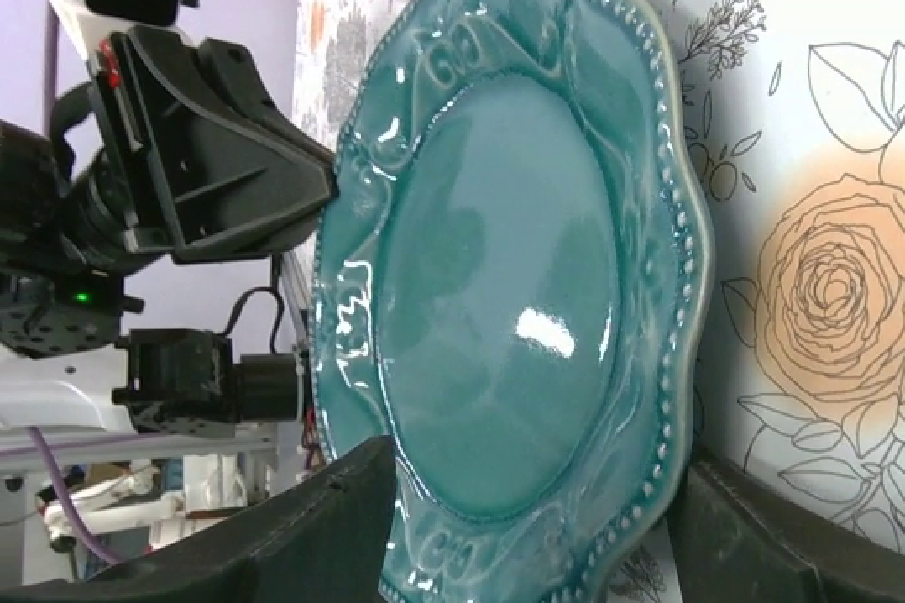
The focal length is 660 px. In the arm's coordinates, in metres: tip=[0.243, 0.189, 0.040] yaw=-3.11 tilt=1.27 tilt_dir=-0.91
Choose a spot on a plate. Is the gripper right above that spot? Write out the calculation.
Plate: pixel (514, 252)
Going straight down, the gripper lands at: (583, 446)
Offset right in the image ≈ -0.038 m
Offset up in the image ≈ 0.052 m
Image right, in the arm's axes = (cos(yaw), sin(yaw)) = (cos(-3.11), sin(-3.11)) = (-1.000, -0.032)
Image up, in the arm's axes = (-sin(yaw), cos(yaw)) = (0.032, -1.000)
Move = offset right · image right + offset up · image up = -0.038 · (-1.000, -0.032) + 0.052 · (0.032, -1.000) = (0.040, -0.051) m
New position = tip + move = (0.243, 0.189) + (0.040, -0.051) = (0.283, 0.138) m
Distance to move = √(0.040² + (-0.051)²) = 0.065 m
Lined up (within 0.02 m)? 0.065 ≥ 0.02, so no
